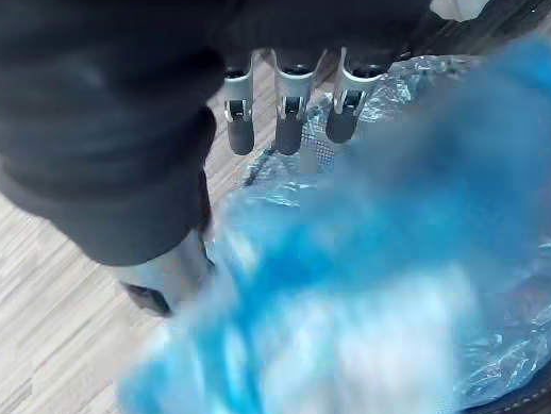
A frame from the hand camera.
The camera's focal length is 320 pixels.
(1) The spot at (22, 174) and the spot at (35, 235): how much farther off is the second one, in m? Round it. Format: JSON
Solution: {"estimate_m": 0.94}
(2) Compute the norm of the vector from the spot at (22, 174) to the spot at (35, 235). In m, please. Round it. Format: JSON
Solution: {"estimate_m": 1.19}
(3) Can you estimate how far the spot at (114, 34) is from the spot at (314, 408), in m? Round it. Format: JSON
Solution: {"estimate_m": 0.14}
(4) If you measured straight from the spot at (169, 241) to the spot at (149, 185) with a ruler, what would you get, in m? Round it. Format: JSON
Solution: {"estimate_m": 0.03}
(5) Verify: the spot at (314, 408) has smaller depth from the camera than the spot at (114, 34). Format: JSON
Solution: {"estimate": false}
